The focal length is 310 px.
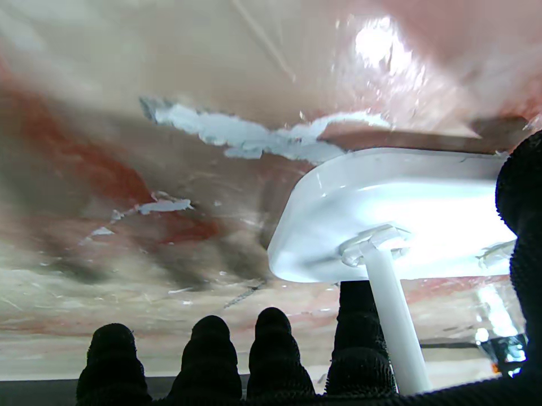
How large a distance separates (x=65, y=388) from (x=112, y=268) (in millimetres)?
315

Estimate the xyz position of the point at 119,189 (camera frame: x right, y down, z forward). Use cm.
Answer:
(-4.4, -0.4, 9.0)

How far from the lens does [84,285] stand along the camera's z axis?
156mm

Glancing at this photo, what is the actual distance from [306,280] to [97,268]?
94 mm

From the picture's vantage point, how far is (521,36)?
59 millimetres

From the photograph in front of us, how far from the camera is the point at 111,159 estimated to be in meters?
0.079

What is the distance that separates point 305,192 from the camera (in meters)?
0.090

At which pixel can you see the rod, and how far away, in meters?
(395, 327), 0.096 meters

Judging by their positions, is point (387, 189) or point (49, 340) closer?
point (387, 189)

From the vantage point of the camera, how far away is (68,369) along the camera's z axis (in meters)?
0.352

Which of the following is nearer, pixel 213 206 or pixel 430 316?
pixel 213 206

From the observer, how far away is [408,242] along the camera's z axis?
108 millimetres

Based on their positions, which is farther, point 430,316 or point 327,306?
point 430,316

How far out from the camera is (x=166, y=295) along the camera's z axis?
183 millimetres

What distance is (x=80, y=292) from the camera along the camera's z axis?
0.164 m

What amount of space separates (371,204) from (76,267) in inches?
4.96

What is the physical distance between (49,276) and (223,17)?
0.144 m

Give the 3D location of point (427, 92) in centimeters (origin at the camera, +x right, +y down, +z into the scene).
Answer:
(3.5, -2.5, 6.9)
